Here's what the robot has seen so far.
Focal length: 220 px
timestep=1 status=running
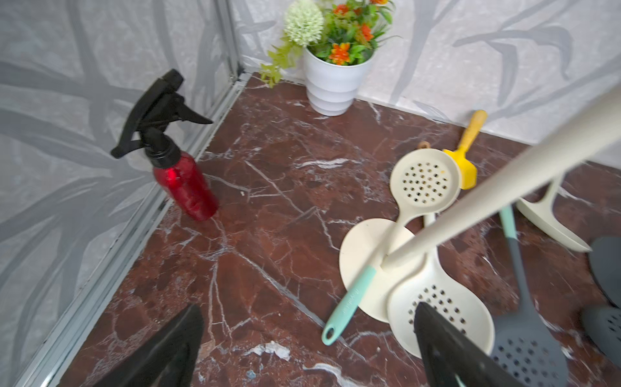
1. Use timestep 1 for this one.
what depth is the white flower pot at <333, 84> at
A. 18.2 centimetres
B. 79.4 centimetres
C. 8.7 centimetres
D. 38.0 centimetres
D. 38.0 centimetres
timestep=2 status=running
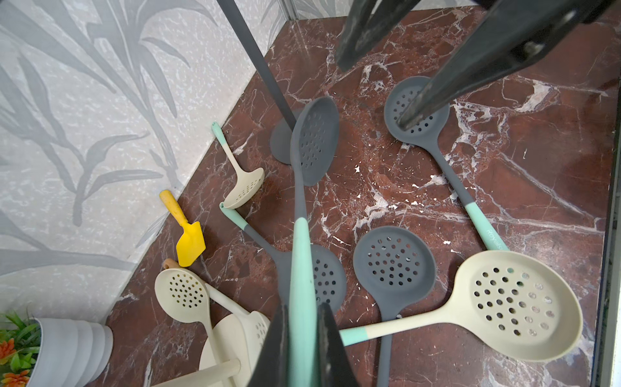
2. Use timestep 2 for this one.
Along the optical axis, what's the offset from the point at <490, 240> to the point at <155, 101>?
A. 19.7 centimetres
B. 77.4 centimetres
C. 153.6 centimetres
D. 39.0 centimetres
A. 19.7 centimetres
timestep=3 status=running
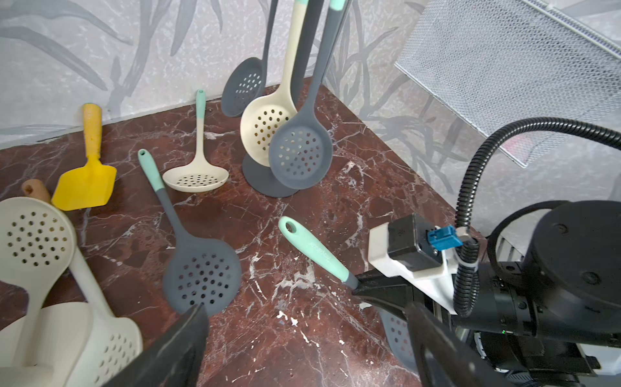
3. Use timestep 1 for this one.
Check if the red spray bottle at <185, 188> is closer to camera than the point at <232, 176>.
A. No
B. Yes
B. Yes
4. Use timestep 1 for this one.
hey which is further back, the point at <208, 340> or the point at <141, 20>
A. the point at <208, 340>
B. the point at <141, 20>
B. the point at <141, 20>
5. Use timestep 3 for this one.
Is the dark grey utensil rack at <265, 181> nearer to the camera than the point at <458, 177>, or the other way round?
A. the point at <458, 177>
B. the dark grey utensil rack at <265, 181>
B. the dark grey utensil rack at <265, 181>
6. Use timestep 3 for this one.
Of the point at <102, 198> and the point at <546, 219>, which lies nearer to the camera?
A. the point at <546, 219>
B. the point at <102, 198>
A. the point at <546, 219>
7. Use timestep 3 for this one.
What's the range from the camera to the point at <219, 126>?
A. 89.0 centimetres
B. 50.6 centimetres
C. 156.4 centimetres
B. 50.6 centimetres
